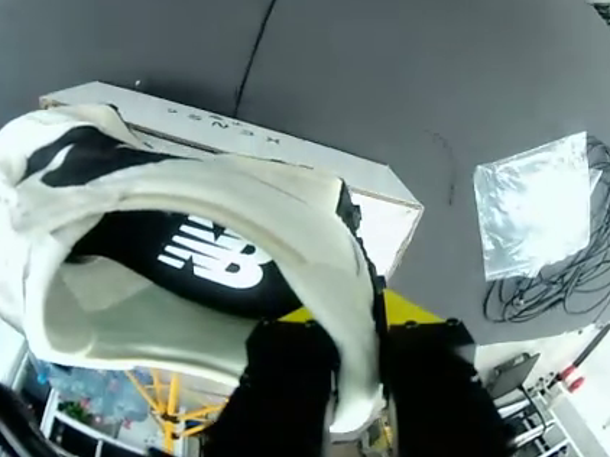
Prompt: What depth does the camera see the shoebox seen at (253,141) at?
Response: Around 26.3cm

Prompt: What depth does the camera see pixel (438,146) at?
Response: Around 32.7cm

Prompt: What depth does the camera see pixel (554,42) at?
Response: Around 24.9cm

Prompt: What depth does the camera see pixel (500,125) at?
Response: Around 31.2cm

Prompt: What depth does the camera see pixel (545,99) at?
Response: Around 29.2cm

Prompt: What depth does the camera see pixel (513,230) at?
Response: Around 36.8cm

